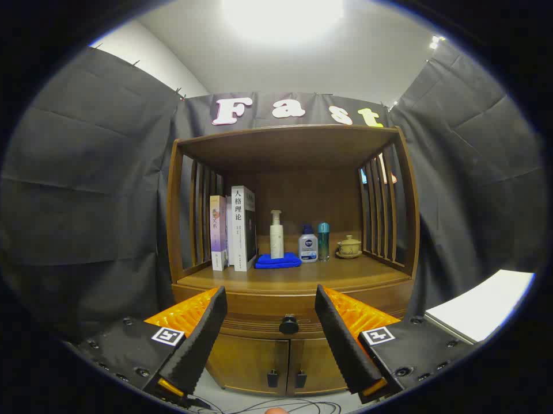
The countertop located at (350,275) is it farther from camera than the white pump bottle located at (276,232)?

No.

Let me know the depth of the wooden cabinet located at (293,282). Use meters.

Around 0.381m.

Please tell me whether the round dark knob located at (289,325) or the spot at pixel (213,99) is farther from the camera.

The spot at pixel (213,99) sits farther back.

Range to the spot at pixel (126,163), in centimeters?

Maybe 73.0cm.

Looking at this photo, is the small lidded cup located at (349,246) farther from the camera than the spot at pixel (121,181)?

No.

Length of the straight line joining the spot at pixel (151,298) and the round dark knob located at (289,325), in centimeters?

I'd say 78.0cm.

